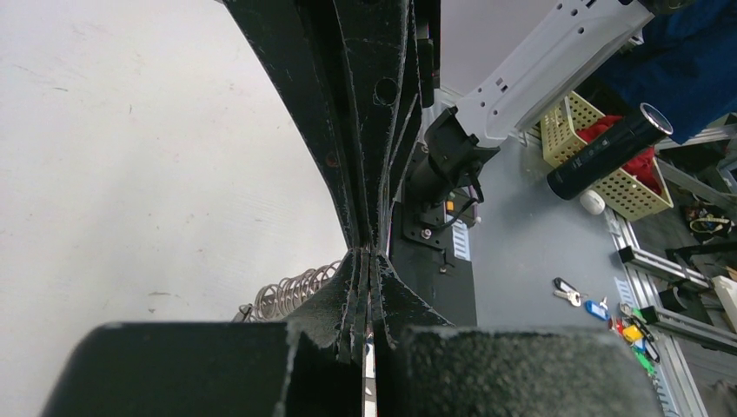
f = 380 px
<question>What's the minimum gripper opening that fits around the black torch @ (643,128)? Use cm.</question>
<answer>6.7 cm</answer>
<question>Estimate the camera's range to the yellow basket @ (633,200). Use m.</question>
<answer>0.797 m</answer>
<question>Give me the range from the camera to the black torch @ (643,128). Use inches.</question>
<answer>24.2 in</answer>
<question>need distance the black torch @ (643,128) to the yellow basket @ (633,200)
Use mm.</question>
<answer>240 mm</answer>
